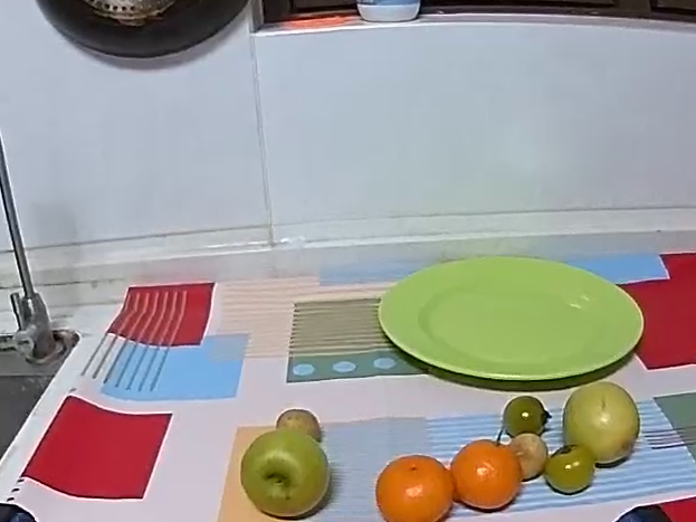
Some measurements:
Which side border of the image, left or right, has less space between it and the empty green plate at x=508, y=319? right
Is the pixel column number of the empty green plate at x=508, y=319 higher than that of the image's centre column? yes
From the camera's view, to catch the pale apple at x=600, y=423 before it topples sideways into the green apple at x=285, y=473, put the support on its right or left side? left
Measured horizontally, which is nearer the left border of the photo: the green apple at x=285, y=473 or the pale apple at x=600, y=423? the green apple
